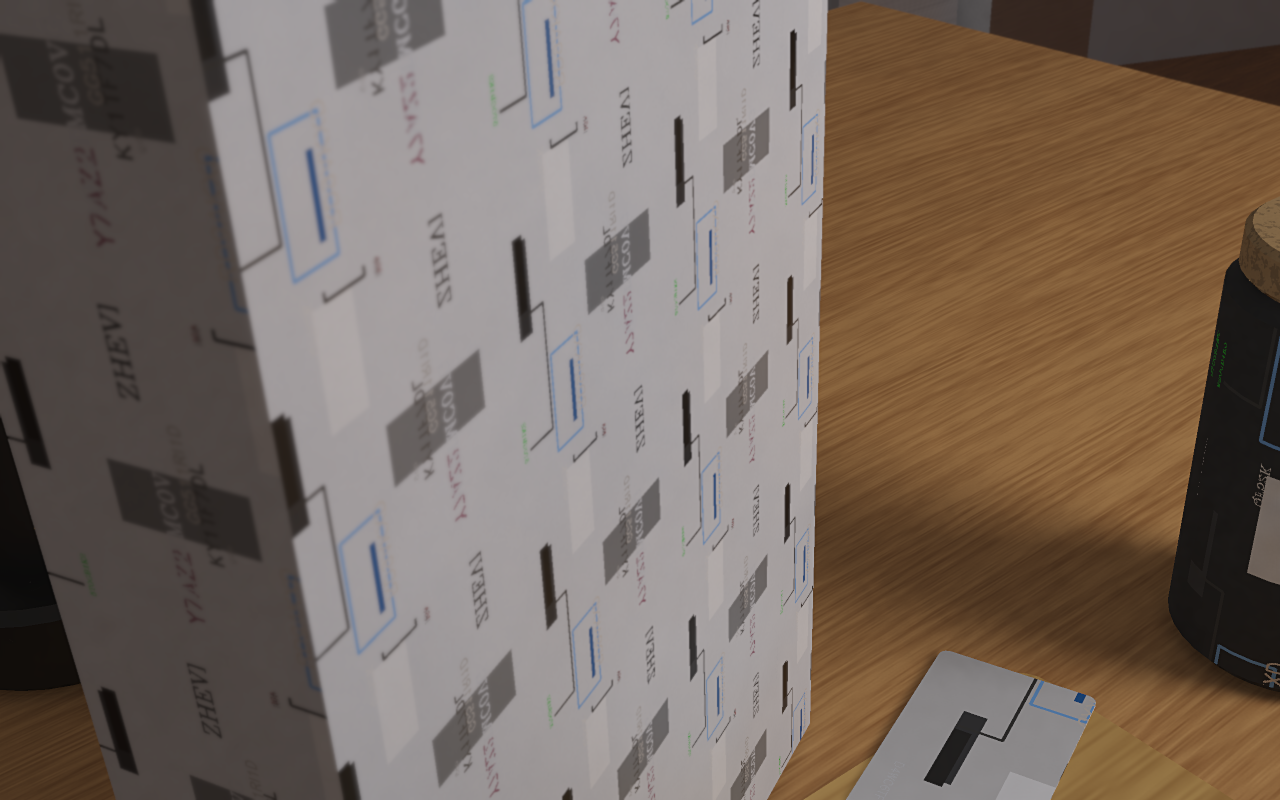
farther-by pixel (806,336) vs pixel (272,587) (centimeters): 18.4
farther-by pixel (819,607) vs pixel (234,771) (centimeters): 29.2
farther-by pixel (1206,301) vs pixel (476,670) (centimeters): 46.7
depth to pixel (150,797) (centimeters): 26.0
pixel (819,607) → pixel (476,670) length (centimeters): 28.8
